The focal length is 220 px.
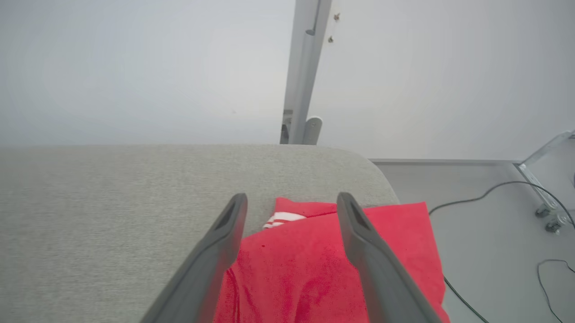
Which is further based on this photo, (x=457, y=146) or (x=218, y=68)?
(x=457, y=146)

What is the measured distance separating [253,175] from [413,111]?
2.033ft

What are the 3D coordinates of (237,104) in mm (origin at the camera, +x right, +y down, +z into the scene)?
(-107, -124, 472)

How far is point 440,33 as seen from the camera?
0.528m

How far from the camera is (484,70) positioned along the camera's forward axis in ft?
2.072

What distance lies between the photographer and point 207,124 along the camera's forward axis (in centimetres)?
49.1

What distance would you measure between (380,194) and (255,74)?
0.316m

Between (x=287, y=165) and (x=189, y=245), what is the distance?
0.582 ft

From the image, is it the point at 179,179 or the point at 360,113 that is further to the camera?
the point at 360,113

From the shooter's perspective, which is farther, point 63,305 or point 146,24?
point 146,24

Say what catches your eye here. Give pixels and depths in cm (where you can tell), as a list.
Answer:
- grey metal post (305, 72): 52.1 cm
- smooth pale floor (485, 233)

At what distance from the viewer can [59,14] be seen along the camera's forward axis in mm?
298

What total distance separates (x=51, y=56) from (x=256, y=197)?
16.02 inches

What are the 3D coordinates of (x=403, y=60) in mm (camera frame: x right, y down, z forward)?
(300, -264, 565)

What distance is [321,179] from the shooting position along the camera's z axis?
0.340m

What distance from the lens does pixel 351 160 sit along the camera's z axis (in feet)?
1.278

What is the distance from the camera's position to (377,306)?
0.064 m

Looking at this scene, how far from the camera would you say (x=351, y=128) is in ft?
2.314
